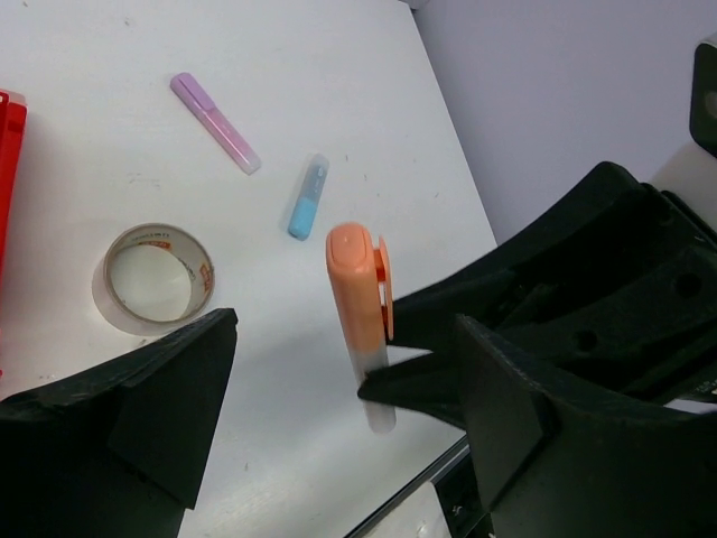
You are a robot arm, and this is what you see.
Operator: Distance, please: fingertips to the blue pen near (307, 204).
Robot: The fingertips are 36.0 cm from the blue pen near (307, 204).
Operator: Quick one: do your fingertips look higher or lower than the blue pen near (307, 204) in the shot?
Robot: The fingertips are lower in the shot.
